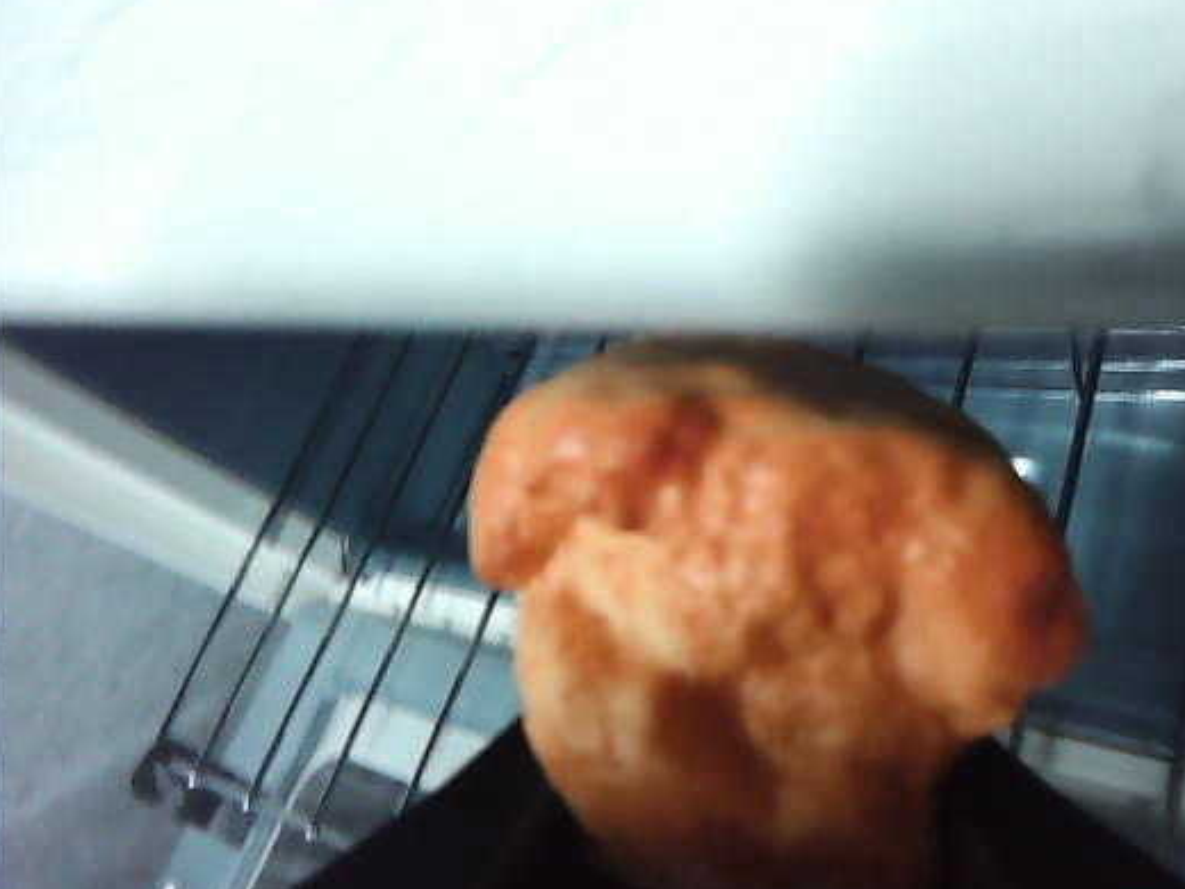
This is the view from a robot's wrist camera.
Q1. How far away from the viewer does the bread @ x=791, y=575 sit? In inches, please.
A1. 2.9 inches.

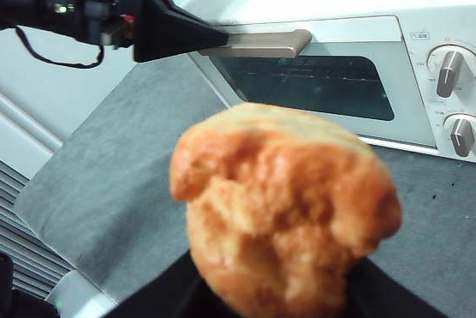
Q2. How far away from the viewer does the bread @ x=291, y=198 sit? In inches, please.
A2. 3.0 inches.

